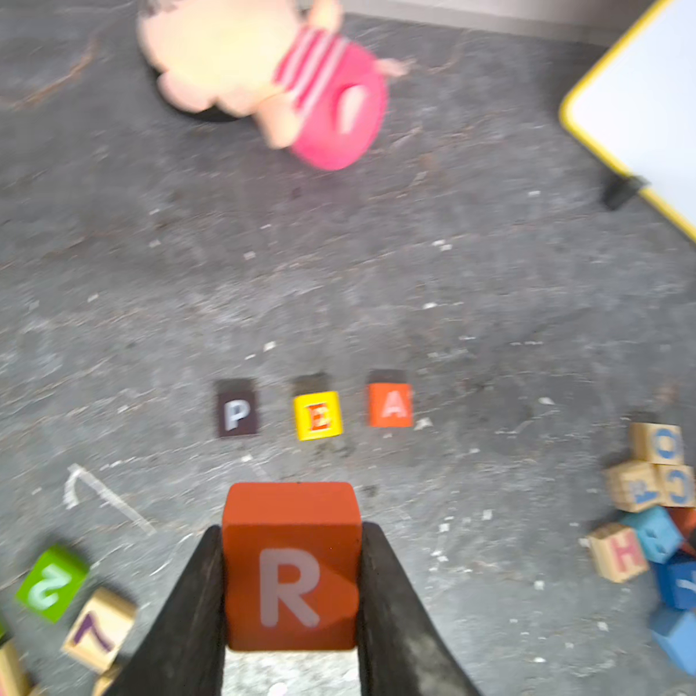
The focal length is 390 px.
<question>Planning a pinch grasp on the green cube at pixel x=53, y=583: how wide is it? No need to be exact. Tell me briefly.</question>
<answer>The span of the green cube at pixel x=53, y=583 from edge to edge is 0.03 m.</answer>
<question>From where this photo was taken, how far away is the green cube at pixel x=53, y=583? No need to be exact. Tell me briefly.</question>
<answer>Measured from the camera, the green cube at pixel x=53, y=583 is 0.24 m away.</answer>
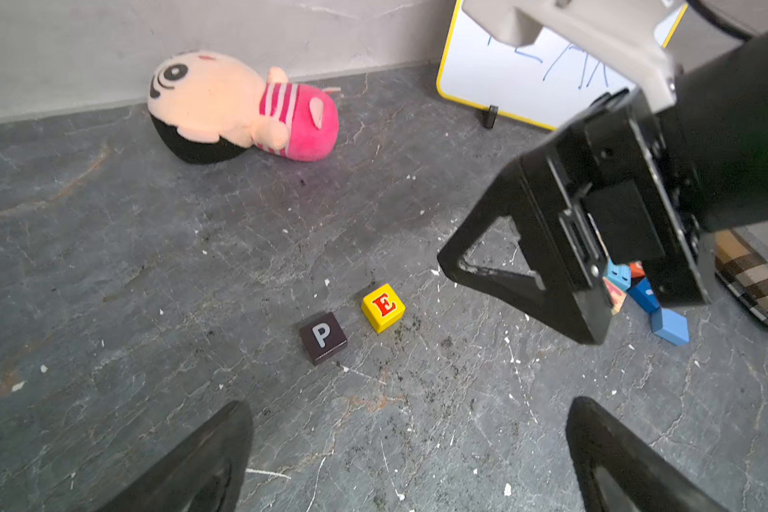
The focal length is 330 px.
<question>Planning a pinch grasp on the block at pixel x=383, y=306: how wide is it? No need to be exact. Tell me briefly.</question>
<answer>The span of the block at pixel x=383, y=306 from edge to edge is 0.03 m.</answer>
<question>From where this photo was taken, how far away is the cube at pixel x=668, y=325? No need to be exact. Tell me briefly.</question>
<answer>Measured from the camera, the cube at pixel x=668, y=325 is 0.36 m away.</answer>
